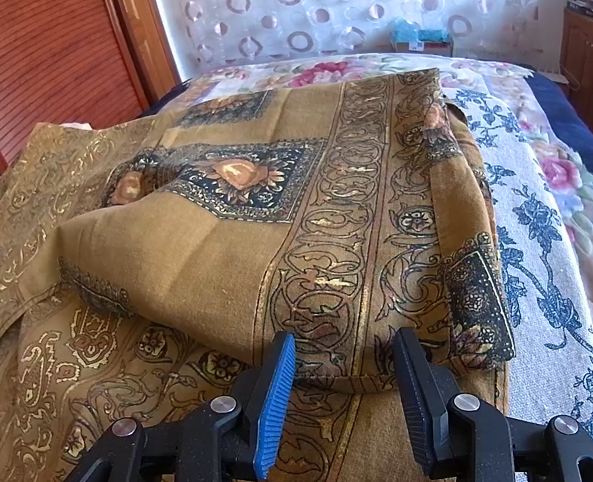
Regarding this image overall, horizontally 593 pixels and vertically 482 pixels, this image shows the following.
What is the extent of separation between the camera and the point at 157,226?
0.525 ft

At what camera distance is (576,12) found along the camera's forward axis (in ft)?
3.236

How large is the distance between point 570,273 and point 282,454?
0.150 meters

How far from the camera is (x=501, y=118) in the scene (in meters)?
0.222

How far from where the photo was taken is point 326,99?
0.854 ft

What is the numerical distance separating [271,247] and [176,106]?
113.0 cm

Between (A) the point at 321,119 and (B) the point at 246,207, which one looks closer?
(B) the point at 246,207

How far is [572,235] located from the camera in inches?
16.82

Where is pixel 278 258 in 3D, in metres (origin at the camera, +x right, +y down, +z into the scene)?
(-0.008, 0.008, 0.149)

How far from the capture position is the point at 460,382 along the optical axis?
0.337 ft

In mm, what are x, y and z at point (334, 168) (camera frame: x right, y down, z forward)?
(22, -43, 198)

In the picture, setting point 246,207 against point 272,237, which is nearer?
point 272,237

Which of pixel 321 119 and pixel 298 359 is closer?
pixel 298 359

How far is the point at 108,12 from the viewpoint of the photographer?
92.9 centimetres

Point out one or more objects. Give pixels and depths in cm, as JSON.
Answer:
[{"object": "mustard-gold cloth", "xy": [220, 242], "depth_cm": 16.0}, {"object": "bed", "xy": [554, 242], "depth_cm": 13.5}]

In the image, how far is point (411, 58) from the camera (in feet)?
3.613

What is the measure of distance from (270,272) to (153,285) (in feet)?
0.177

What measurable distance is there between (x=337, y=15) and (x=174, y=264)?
6.524ft
